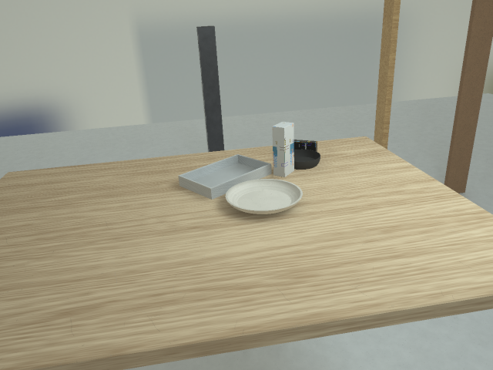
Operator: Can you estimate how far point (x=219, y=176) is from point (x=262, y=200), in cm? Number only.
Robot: 19.7
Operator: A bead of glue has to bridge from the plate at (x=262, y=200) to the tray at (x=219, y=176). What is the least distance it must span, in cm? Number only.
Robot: 2.1
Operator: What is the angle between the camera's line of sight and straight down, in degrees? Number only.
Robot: 67
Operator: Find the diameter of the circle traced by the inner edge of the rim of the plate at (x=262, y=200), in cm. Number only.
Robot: 17.0
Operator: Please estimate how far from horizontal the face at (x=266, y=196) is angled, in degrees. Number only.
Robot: 0
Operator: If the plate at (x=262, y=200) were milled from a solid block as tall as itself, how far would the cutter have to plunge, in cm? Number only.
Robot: 1.9
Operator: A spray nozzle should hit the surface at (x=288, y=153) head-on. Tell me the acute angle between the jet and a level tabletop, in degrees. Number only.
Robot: 0
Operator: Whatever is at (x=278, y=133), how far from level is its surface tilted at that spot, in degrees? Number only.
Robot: 90
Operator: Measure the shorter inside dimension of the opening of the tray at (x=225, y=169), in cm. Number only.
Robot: 12.8
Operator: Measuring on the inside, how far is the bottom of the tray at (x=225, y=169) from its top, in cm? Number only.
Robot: 2.6
